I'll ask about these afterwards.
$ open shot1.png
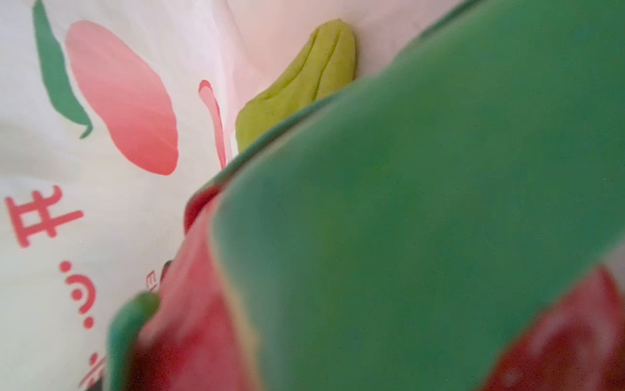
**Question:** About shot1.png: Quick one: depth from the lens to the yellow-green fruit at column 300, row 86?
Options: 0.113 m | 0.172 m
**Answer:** 0.172 m

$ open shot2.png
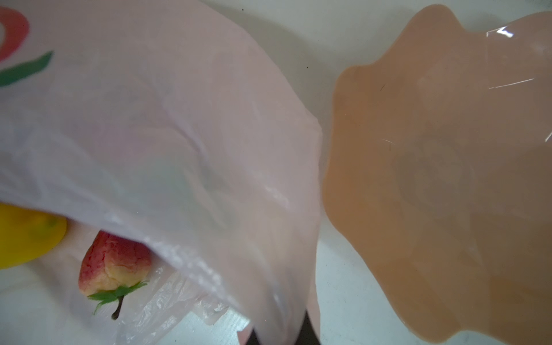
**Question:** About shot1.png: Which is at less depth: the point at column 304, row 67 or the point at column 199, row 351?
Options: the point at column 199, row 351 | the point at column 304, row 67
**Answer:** the point at column 199, row 351

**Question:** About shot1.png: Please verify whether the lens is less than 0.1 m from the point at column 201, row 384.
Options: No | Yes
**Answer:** Yes

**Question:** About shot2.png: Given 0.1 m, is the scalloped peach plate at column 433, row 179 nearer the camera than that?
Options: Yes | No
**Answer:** No

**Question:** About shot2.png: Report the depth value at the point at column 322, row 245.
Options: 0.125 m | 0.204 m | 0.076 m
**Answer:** 0.204 m

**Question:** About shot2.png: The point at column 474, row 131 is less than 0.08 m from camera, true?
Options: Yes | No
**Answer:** No

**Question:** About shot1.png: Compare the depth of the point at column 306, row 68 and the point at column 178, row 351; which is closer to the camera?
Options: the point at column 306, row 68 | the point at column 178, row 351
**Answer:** the point at column 178, row 351

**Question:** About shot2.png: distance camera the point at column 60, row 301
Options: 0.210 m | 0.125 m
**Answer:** 0.210 m

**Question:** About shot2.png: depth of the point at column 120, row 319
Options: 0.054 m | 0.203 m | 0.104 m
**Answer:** 0.203 m

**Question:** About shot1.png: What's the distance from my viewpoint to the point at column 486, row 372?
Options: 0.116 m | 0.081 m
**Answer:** 0.081 m

